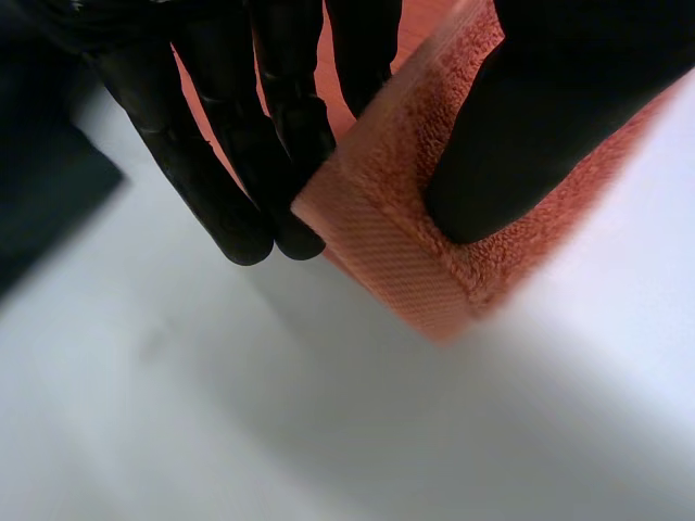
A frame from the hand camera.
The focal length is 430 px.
[INFO] depth reading for pixel 21,157: 9.5in
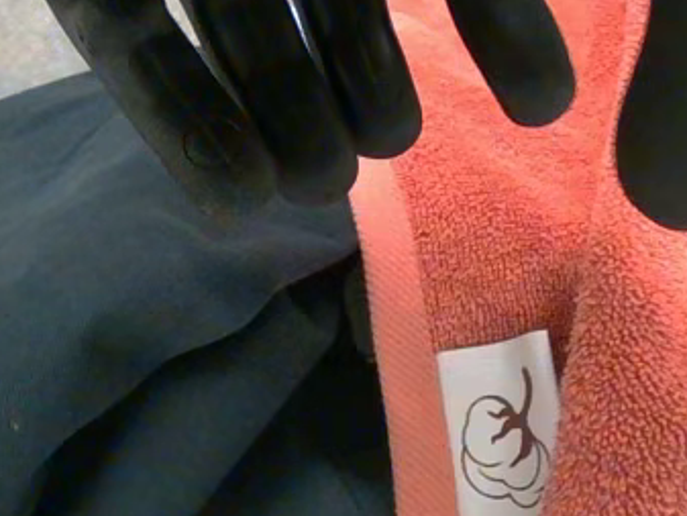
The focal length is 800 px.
[INFO] depth reading for pixel 31,484: 7.1in
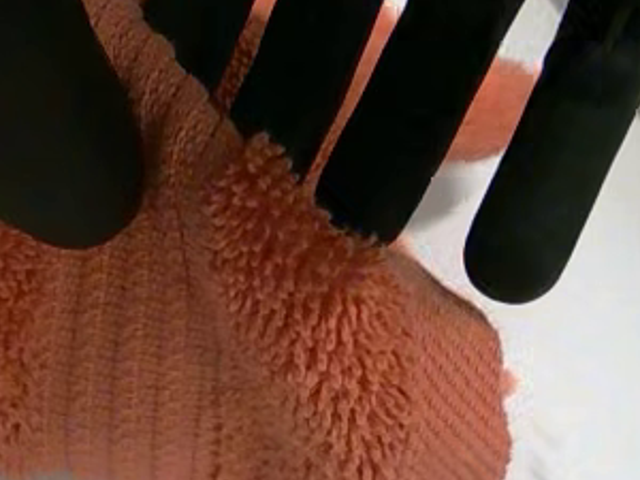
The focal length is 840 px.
[INFO] depth reading for pixel 419,242: 11.7in
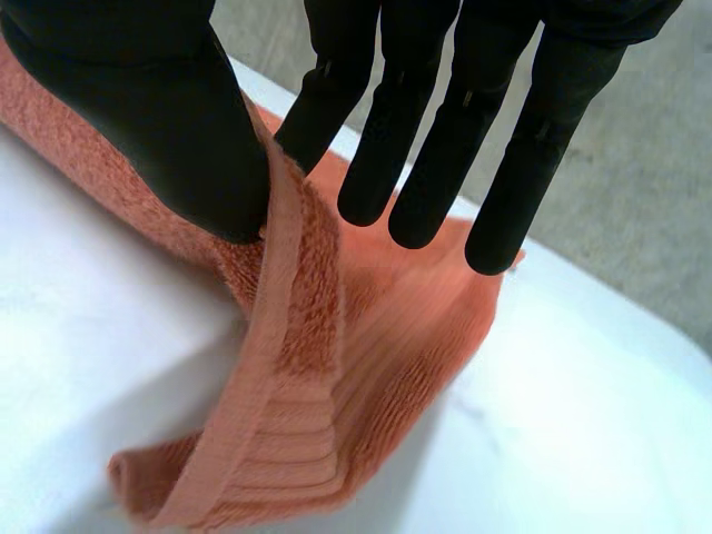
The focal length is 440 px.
[INFO] depth reading for pixel 665,397: 12.5in
